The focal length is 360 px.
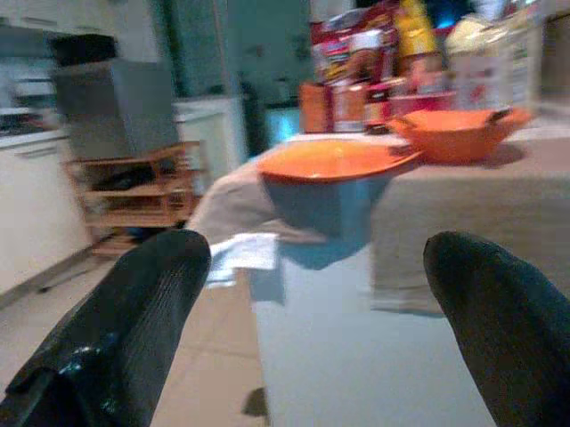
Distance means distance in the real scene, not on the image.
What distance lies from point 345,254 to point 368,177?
0.123 m

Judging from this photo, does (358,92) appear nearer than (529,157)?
No

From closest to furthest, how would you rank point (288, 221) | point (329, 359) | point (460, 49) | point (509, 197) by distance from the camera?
point (509, 197) < point (288, 221) < point (329, 359) < point (460, 49)

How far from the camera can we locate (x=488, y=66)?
2.148 ft

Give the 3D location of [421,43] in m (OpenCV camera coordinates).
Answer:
(0.277, -0.353, 0.749)

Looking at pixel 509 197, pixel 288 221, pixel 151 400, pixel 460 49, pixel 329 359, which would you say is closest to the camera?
pixel 151 400

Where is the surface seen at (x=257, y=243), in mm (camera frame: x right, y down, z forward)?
(-43, 43, 509)

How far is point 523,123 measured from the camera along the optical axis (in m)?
0.402

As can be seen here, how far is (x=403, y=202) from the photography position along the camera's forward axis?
438mm

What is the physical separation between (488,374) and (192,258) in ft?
0.233

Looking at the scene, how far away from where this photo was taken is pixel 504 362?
0.070m

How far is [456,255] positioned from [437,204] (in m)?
0.367

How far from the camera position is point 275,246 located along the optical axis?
1.684 feet

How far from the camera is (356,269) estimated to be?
50.3 centimetres

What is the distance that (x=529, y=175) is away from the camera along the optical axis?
1.290ft

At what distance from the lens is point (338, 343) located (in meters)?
0.561

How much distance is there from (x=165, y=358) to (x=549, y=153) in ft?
1.760

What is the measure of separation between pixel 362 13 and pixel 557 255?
0.622 meters

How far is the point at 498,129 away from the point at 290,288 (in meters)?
0.342

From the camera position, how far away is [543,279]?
71 millimetres

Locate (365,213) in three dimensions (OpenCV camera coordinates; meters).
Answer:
(0.097, 0.002, 0.458)

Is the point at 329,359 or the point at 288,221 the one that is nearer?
the point at 288,221

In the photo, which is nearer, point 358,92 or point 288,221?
point 288,221
